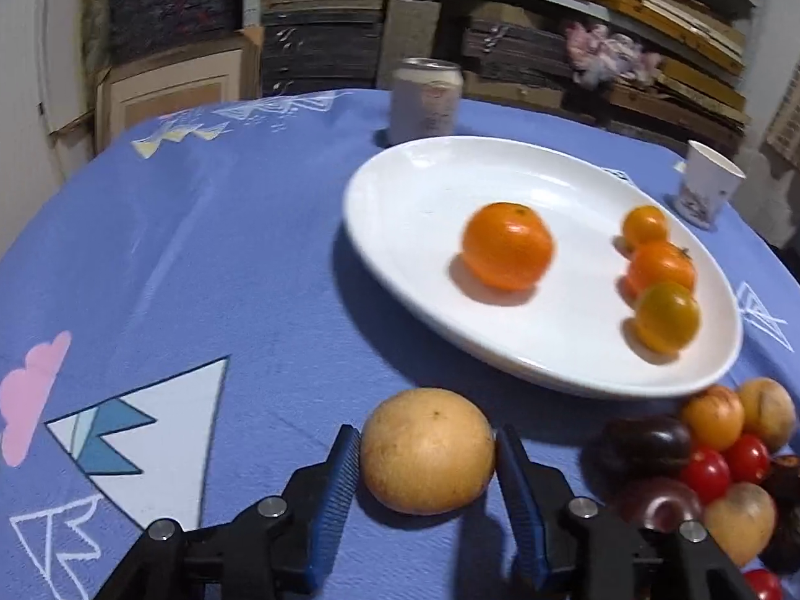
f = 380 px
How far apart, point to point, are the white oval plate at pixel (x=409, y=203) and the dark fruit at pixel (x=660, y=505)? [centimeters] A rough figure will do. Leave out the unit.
22
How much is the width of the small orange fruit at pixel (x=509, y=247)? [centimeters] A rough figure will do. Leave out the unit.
4
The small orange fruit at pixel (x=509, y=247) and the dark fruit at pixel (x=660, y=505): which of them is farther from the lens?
small orange fruit
